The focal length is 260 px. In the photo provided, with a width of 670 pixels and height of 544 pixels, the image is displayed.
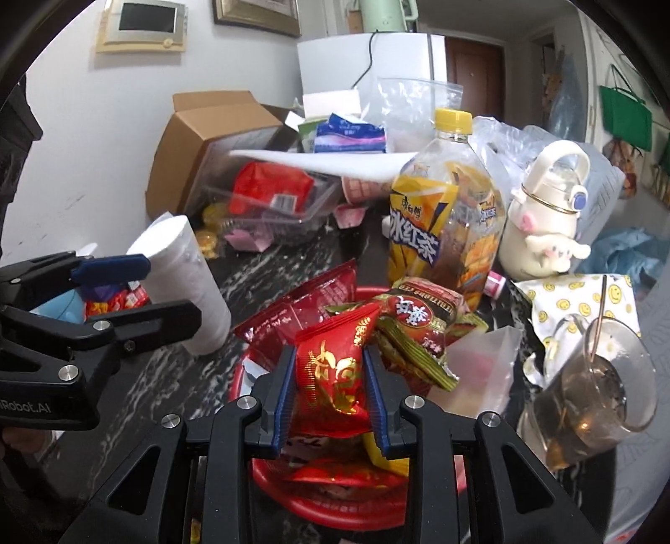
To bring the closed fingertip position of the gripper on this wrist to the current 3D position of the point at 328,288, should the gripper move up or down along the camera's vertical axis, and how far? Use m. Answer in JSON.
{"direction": "up", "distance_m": 0.035}

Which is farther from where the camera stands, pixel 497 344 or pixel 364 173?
pixel 364 173

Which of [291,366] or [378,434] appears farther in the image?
[291,366]

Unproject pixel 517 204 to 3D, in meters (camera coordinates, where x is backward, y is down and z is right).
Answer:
(-0.235, -0.096, 0.221)

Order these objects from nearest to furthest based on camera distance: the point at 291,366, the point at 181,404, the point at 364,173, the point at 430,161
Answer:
the point at 291,366 → the point at 430,161 → the point at 181,404 → the point at 364,173

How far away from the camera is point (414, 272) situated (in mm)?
215

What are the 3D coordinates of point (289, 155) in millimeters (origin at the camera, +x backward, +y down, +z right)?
(-321, -179, -55)

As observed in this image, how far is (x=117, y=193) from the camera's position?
0.338m

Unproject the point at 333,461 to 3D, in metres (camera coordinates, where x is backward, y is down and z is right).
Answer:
(-0.114, 0.093, 0.002)

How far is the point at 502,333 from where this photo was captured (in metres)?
0.104

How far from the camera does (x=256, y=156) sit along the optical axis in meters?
0.334

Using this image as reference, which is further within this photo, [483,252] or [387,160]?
[387,160]

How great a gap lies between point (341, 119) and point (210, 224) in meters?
0.312

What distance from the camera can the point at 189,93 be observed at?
289 mm

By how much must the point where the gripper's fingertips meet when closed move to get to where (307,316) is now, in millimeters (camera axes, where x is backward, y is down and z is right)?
(-36, -17, -15)

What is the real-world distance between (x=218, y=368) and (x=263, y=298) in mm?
104

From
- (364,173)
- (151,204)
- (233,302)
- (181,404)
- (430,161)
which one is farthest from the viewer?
(151,204)

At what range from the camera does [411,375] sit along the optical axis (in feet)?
0.428

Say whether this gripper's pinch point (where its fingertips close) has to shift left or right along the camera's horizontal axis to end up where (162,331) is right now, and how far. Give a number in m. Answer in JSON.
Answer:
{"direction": "left", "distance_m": 0.067}

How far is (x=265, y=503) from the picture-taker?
13.6 centimetres

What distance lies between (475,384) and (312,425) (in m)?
0.081

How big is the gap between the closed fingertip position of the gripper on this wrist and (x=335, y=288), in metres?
0.057

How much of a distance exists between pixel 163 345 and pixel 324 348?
0.227 ft

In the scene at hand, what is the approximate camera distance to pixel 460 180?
152mm

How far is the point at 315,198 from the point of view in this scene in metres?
0.365

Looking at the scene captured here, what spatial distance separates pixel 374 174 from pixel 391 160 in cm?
9.4

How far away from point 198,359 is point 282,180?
0.276 meters
